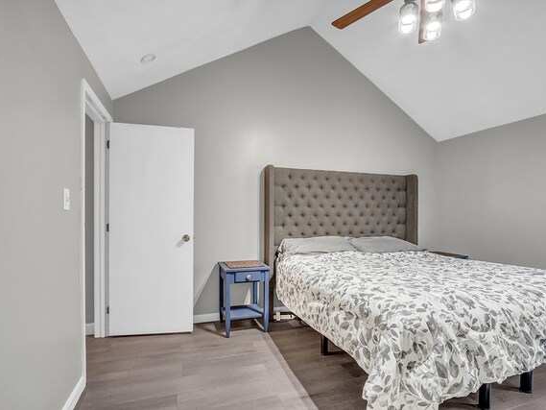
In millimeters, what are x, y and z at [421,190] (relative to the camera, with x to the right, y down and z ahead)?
(2055, -199, 4245)

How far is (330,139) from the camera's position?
3.81 meters

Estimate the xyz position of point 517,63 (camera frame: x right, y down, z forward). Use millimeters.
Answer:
(2249, -1296, 2826)

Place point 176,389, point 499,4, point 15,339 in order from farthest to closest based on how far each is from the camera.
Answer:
point 499,4 → point 176,389 → point 15,339

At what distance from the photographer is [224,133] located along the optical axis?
11.1 feet

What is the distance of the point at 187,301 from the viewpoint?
9.90 feet

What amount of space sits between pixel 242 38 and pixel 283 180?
1.53 m

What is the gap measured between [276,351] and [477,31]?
331 cm

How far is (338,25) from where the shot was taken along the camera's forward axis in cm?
204

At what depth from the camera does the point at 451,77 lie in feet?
10.9

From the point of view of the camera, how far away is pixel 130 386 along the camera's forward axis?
2.09m

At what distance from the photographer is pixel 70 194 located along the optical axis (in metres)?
1.82

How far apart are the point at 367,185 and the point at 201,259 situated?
7.17 feet

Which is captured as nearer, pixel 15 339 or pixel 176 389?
pixel 15 339

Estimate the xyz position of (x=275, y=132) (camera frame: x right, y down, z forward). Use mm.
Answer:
(34, -839, 3580)

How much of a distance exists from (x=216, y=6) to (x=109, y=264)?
239cm

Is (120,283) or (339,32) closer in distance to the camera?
(120,283)

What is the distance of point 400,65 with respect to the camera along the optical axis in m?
3.54

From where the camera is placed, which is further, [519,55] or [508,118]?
[508,118]

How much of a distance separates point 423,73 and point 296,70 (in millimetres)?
1433

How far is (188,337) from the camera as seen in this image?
2.91 m

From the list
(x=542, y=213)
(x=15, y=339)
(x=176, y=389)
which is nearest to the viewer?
(x=15, y=339)

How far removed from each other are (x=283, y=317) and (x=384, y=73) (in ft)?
10.3
